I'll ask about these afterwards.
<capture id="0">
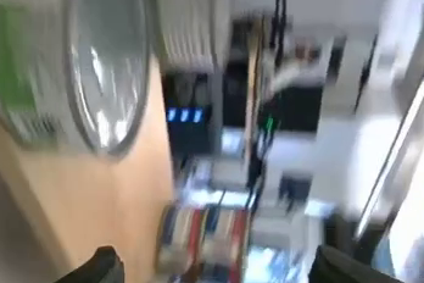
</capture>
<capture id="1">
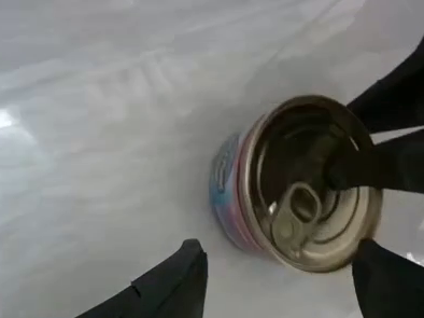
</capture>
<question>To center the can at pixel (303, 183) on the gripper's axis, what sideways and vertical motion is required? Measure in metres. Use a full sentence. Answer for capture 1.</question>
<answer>The alignment correction needed for the can at pixel (303, 183) in the end effector's frame is 0.017m to the right and 0.004m up.</answer>
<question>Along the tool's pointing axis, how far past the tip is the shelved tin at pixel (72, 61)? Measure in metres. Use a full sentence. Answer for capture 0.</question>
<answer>Only counting the approach direction, the shelved tin at pixel (72, 61) is forward of the fingertip plane by 0.031m.</answer>
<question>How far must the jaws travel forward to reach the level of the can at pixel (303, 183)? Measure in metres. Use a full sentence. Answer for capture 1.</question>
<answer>The fingertips would draw even with the can at pixel (303, 183) after a forward move of 0.063m.</answer>
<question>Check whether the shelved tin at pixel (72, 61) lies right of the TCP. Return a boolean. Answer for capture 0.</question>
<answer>False</answer>
